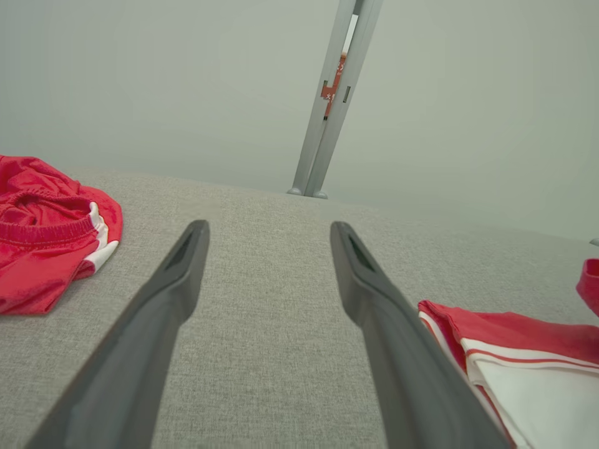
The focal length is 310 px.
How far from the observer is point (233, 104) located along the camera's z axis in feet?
2.087

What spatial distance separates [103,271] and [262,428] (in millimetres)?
173

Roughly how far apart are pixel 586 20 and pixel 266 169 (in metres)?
0.758

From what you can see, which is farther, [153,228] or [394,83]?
[394,83]

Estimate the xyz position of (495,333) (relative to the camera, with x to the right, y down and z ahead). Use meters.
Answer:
(0.160, 0.090, 0.270)

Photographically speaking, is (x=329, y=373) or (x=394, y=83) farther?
(x=394, y=83)

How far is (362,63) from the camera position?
64.4cm

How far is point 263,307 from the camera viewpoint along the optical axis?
0.828 feet

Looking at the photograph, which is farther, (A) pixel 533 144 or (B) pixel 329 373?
(A) pixel 533 144

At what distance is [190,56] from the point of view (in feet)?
1.878

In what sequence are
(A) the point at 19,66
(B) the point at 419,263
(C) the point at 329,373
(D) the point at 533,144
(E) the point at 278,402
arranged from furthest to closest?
(D) the point at 533,144 → (A) the point at 19,66 → (B) the point at 419,263 → (C) the point at 329,373 → (E) the point at 278,402

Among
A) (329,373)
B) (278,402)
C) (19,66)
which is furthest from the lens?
(19,66)

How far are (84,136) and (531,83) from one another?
3.335 ft

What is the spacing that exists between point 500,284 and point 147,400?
1.347 ft

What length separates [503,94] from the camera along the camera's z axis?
731 mm

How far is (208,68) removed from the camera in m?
0.590

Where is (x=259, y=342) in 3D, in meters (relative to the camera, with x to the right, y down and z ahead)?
(-0.030, 0.087, 0.225)

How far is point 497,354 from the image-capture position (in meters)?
0.249

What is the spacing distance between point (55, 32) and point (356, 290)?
744 mm

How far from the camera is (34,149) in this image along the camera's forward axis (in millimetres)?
603

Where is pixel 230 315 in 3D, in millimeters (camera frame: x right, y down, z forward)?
(-54, 72, 236)

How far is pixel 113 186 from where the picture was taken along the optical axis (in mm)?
353
